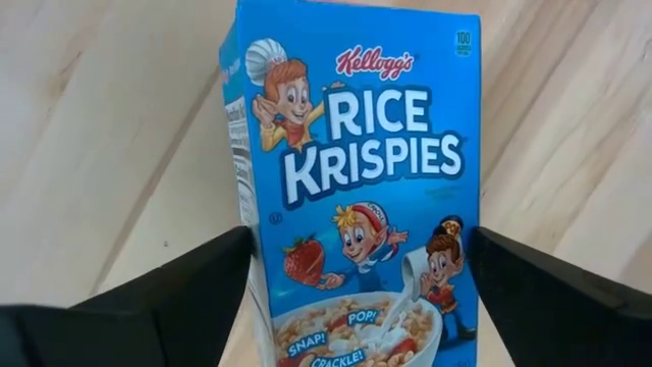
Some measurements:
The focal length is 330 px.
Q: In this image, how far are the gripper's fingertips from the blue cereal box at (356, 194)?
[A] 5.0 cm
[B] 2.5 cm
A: B
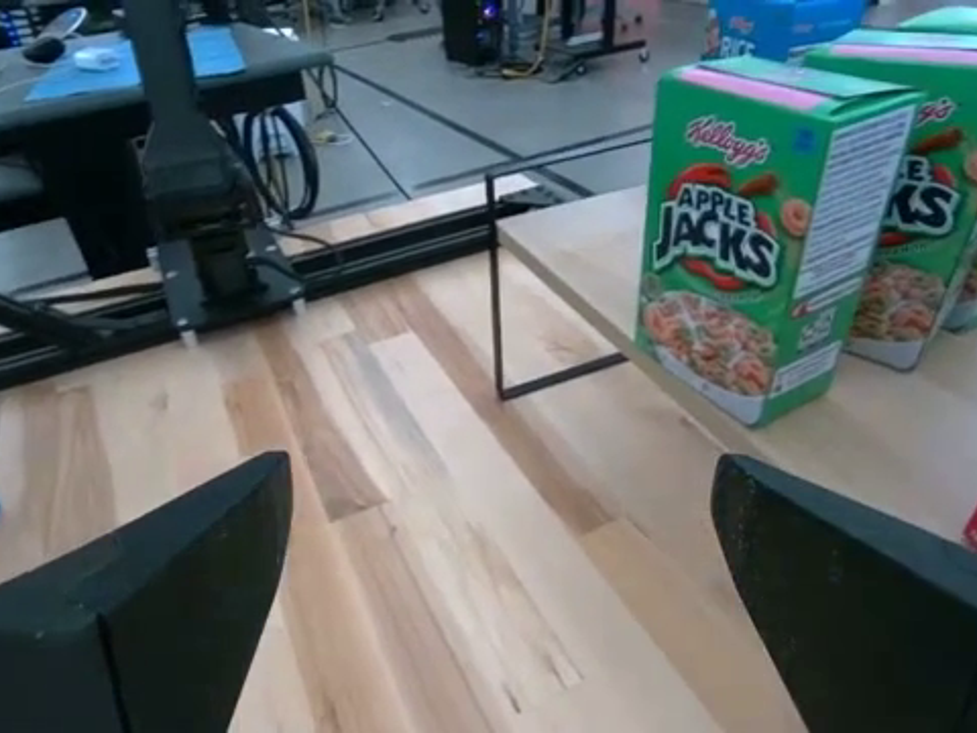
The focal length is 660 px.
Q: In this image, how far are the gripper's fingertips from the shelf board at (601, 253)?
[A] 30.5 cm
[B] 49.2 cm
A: A
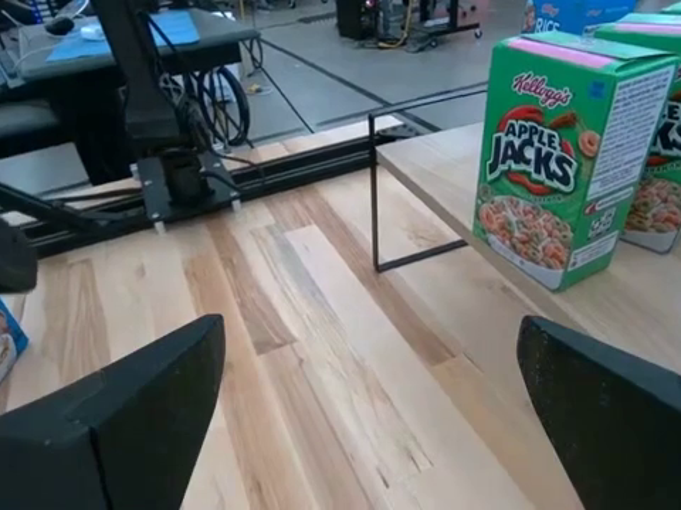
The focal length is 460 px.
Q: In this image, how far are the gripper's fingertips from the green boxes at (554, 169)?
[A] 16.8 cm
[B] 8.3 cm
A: A
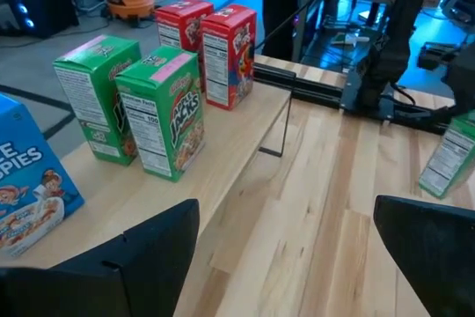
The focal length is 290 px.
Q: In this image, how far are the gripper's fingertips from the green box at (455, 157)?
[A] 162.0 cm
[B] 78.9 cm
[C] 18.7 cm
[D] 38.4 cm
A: D
